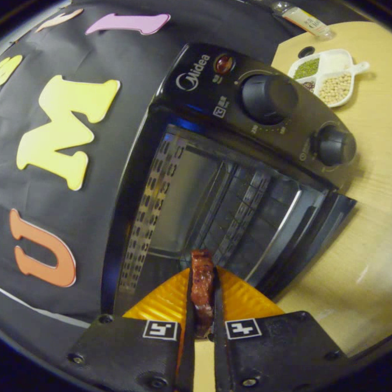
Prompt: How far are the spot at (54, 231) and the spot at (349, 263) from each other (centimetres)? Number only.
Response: 69.1

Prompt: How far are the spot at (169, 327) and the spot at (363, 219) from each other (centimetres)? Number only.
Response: 19.8

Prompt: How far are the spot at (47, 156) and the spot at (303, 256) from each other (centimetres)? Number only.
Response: 65.3

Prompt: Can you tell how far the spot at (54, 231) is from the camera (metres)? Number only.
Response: 0.461

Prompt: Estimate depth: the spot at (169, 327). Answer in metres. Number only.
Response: 0.063

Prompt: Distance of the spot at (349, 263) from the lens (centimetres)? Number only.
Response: 12.8

